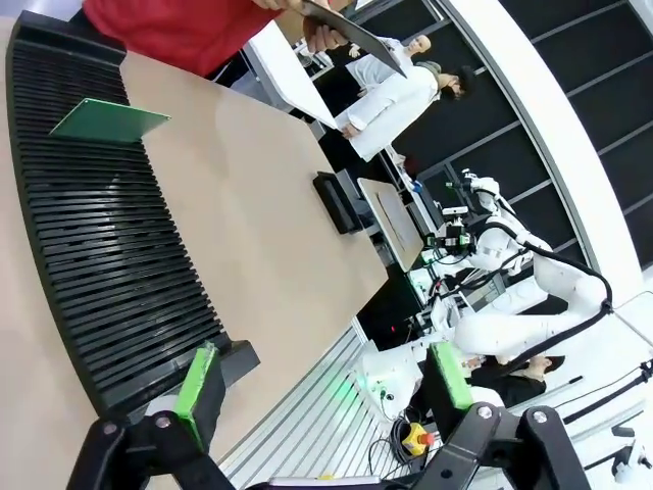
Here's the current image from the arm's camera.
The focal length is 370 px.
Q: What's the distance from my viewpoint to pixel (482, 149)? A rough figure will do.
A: 4.5 m.
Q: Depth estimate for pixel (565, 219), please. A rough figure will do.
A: 4.3 m.
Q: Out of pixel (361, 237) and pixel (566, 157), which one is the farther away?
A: Pixel (566, 157).
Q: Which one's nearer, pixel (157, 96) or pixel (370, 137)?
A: Pixel (157, 96).
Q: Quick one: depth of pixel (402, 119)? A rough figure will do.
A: 2.1 m.
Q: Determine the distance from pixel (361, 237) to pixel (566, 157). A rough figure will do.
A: 4.3 m.
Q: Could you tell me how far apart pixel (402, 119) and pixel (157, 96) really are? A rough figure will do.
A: 1.9 m.
